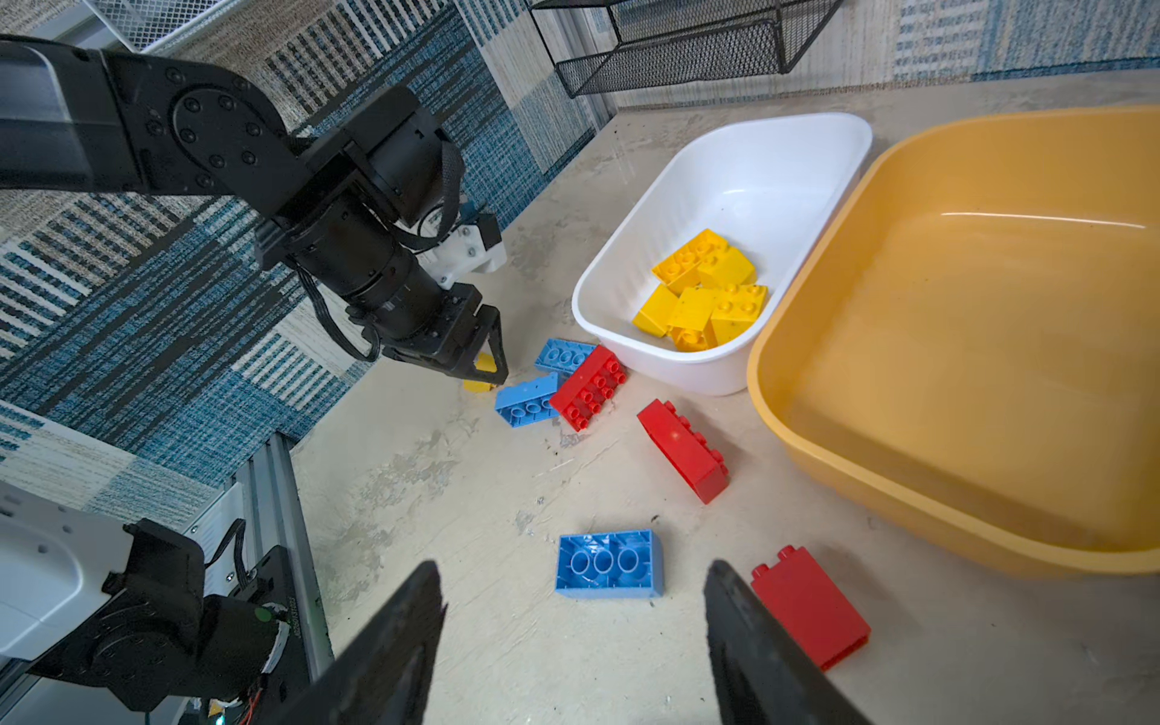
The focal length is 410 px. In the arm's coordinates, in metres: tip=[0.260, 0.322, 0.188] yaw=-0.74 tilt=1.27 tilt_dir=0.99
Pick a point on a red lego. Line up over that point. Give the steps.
Red lego: pixel (810, 615)
Going straight down, the gripper lands at: (727, 697)
Gap right in the image ≈ 0.050 m
Gap up in the image ≈ 0.023 m
Image right, in the arm's axes = (cos(yaw), sin(yaw)) = (cos(-0.74), sin(-0.74)) = (0.738, -0.674)
Image up, in the arm's axes = (-sin(yaw), cos(yaw)) = (0.674, 0.738)
Move = gap right × image right + gap up × image up = 0.050 × (0.738, -0.674) + 0.023 × (0.674, 0.738) = (0.052, -0.017) m
Target = tip + move = (0.260, 0.322) + (0.052, -0.017) = (0.312, 0.305) m
Length of the move = √(0.052² + (-0.017)²) = 0.055 m
Lined up before moving (within 0.02 m)? 0.055 ≥ 0.02, so no
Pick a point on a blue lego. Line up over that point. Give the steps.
Blue lego: pixel (609, 565)
Going straight down, the gripper lands at: (727, 697)
Gap right in the image ≈ -0.057 m
Gap up in the image ≈ 0.063 m
Image right, in the arm's axes = (cos(yaw), sin(yaw)) = (cos(-0.74), sin(-0.74)) = (0.738, -0.674)
Image up, in the arm's axes = (-sin(yaw), cos(yaw)) = (0.674, 0.738)
Move = gap right × image right + gap up × image up = -0.057 × (0.738, -0.674) + 0.063 × (0.674, 0.738) = (0.000, 0.085) m
Target = tip + move = (0.260, 0.322) + (0.000, 0.085) = (0.260, 0.407) m
Length of the move = √(0.000² + 0.085²) = 0.085 m
Lined up before moving (within 0.02 m)? 0.085 ≥ 0.02, so no
